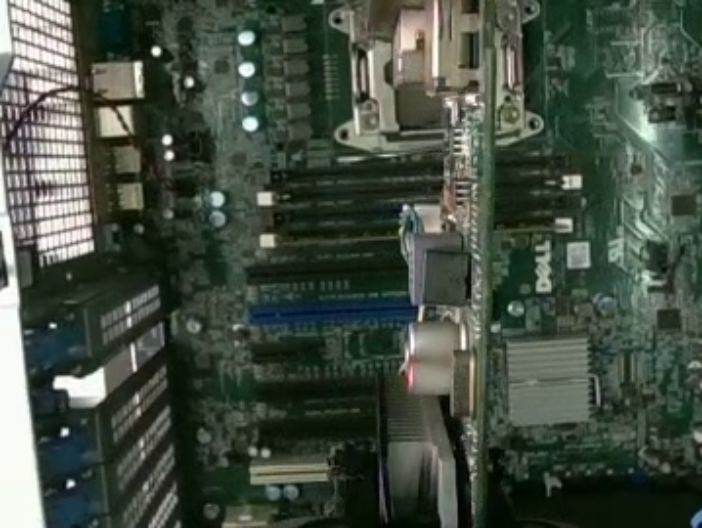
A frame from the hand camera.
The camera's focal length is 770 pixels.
> Estimate the distance between the camera and point <143, 10>. Measure in cm. Format: JSON
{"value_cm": 38.0}
> What depth does the camera see point <255, 462> at, in cm? Format: JSON
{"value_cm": 39.8}
> Length of the straight line joining point <499, 175> and point <143, 10>, in cm? Format: JSON
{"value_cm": 19.4}
> Measure point <255, 462> to point <43, 114>, straight line. Measure in cm. Format: JSON
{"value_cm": 19.9}
